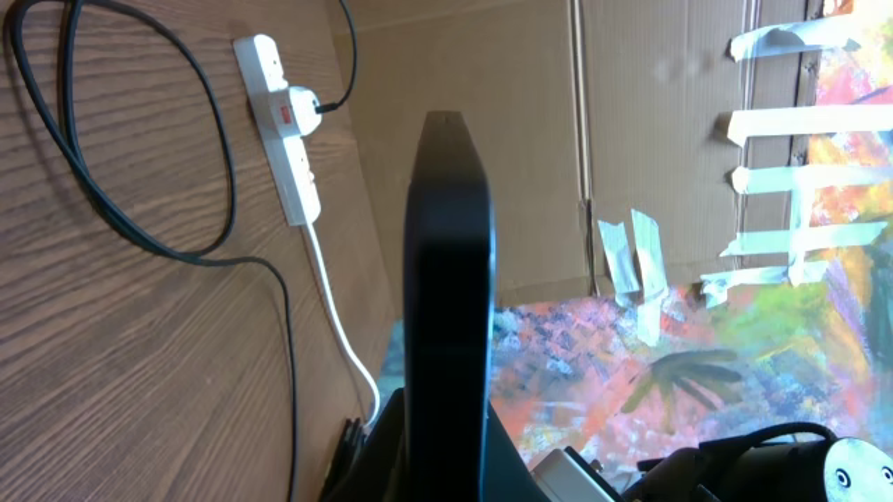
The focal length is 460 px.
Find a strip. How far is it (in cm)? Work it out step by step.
Position in the image: (823, 34)
Endpoints: (730, 44), (855, 31)
Size in the image = √((855 − 730)² + (44 − 31)²) = 126 px
Physical size ≈ 21.1 cm
Distance = focal length × physical size ÷ size in the image = 460 × 21.1 ÷ 126 = 77.0 cm
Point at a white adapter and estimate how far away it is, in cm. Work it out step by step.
Position in the image: (283, 105)
Endpoints: (263, 36), (318, 214)
Size in the image = √((318 − 263)² + (214 − 36)²) = 186 px
Physical size ≈ 20.4 cm
Distance = focal length × physical size ÷ size in the image = 460 × 20.4 ÷ 186 = 50.5 cm
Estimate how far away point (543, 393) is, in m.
1.095
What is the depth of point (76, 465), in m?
0.235
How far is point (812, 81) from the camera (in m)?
0.819
